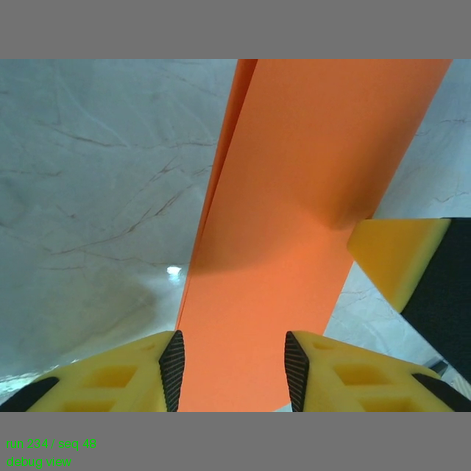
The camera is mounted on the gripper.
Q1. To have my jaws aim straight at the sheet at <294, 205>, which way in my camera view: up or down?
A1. Looks like up.

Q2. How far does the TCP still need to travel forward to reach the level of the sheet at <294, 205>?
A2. The sheet at <294, 205>: 3.7 cm.

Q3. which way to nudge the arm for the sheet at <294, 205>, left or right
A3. Should be right.

